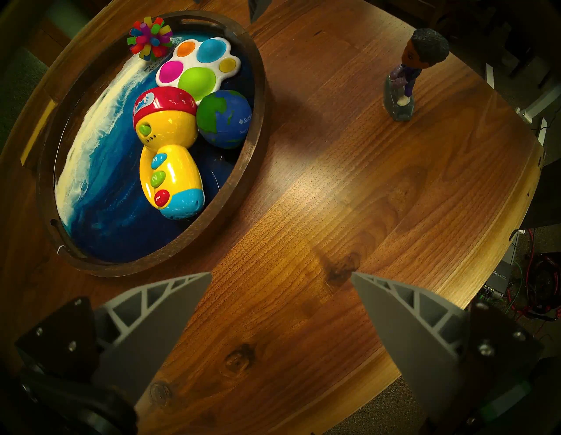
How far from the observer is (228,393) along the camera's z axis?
0.795 feet

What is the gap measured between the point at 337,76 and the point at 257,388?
424 millimetres

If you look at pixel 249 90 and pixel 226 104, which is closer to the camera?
pixel 226 104

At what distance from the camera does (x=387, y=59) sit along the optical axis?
271mm

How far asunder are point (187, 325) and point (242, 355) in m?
0.080

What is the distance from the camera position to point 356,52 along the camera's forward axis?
0.914ft

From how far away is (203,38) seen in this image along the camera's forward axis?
301mm

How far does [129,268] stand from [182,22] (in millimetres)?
400

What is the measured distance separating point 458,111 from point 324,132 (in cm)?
19.5

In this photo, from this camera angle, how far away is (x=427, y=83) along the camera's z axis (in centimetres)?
26.0

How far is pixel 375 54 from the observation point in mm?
275

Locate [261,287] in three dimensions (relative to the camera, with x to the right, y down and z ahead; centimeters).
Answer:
(-2.2, 8.4, 25.4)

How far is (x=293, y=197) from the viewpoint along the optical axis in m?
0.263

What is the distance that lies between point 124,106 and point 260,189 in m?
0.274

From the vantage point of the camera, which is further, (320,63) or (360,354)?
(320,63)

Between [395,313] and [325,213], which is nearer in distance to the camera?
[395,313]

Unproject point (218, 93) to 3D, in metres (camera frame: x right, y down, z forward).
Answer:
(-0.064, -0.131, 0.211)

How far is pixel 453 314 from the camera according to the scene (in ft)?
0.202

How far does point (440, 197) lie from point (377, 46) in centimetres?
24.0

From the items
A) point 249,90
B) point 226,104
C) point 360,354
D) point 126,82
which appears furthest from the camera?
point 126,82

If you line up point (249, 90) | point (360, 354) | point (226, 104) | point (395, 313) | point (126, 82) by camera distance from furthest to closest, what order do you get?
1. point (126, 82)
2. point (249, 90)
3. point (360, 354)
4. point (226, 104)
5. point (395, 313)

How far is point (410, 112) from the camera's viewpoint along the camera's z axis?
0.820 feet

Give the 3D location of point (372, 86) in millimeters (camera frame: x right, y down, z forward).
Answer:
(127, -181, 269)
